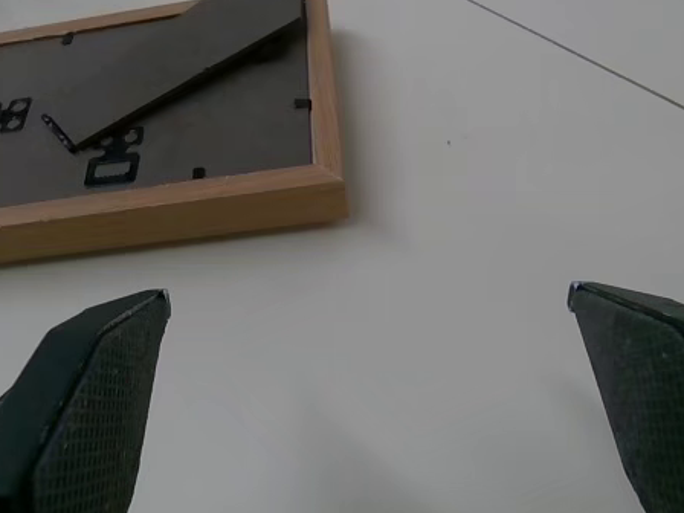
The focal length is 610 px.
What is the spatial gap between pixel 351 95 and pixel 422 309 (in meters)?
0.101

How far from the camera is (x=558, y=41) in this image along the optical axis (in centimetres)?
24.0

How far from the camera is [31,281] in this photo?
0.209m

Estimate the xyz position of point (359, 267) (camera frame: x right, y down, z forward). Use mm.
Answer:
(5, 4, 193)

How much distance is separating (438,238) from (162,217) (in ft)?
0.297

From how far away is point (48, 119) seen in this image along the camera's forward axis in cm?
22.0

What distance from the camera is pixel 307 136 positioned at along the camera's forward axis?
20.2 cm

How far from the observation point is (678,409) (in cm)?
7.5

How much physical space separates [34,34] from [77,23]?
0.020m

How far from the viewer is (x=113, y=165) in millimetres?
206

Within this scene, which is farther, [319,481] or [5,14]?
[5,14]

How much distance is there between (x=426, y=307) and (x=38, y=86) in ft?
0.595

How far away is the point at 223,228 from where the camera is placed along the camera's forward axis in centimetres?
20.2

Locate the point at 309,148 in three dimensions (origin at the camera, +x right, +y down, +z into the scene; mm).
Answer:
(-11, -36, 198)

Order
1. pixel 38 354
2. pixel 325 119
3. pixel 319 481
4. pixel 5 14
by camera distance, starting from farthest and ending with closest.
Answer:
pixel 5 14
pixel 325 119
pixel 319 481
pixel 38 354

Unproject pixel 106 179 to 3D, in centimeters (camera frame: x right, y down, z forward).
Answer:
(-8.1, -2.7, 20.2)

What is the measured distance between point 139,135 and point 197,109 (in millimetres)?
23

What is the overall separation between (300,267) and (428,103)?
8.5 cm

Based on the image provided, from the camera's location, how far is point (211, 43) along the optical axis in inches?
9.06

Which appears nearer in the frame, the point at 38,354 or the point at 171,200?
the point at 38,354

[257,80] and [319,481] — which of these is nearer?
[319,481]

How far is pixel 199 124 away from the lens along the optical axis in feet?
0.696

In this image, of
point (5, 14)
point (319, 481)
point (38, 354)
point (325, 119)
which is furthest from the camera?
point (5, 14)
